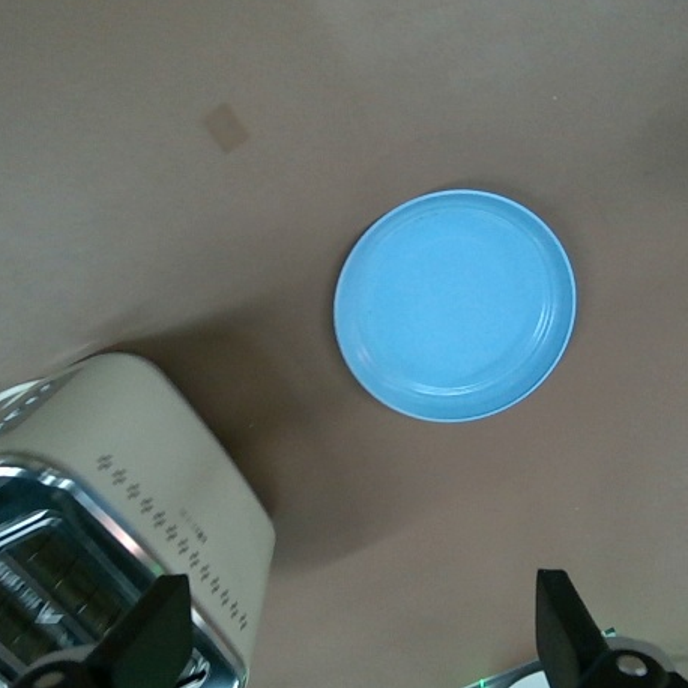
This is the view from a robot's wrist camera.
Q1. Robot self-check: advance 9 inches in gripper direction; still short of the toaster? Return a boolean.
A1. false

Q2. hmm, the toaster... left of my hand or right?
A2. left

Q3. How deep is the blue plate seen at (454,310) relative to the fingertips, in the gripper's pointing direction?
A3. 13.3 inches

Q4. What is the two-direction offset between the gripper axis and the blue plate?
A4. 2.0 inches right, 3.0 inches up

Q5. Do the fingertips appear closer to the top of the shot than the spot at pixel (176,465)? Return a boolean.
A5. false

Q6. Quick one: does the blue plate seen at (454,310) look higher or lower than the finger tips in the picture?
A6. higher

